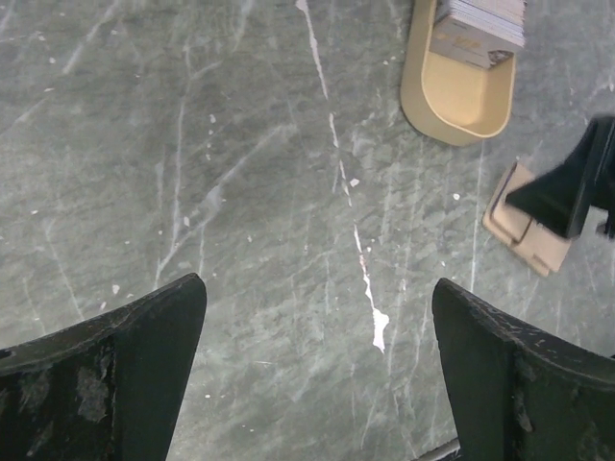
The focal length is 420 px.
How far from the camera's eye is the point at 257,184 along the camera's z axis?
0.34m

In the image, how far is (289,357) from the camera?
13.15 inches

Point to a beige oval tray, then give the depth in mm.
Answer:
(457, 96), 406 mm

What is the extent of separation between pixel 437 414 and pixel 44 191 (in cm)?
36.7

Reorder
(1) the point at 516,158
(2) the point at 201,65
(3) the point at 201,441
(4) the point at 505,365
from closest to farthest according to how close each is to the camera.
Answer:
(4) the point at 505,365 < (3) the point at 201,441 < (2) the point at 201,65 < (1) the point at 516,158

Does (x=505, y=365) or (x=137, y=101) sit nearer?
(x=505, y=365)

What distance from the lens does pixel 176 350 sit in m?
0.12

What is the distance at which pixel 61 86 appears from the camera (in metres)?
0.30

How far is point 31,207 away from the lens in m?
0.28

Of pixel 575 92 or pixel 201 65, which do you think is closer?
pixel 201 65

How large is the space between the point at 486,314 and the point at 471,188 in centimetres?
33.9

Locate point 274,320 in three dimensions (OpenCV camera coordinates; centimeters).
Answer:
(-2.6, 7.1, 33.2)

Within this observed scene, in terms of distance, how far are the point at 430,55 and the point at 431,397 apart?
1.073 feet

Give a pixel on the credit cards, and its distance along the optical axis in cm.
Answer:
(479,23), 35.5 cm

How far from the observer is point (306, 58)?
36.0 cm

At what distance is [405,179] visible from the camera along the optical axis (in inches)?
15.13

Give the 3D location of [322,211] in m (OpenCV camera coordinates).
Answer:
(0.013, -0.016, 0.354)

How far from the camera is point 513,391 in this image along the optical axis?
0.08 m

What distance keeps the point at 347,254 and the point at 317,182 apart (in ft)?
0.22
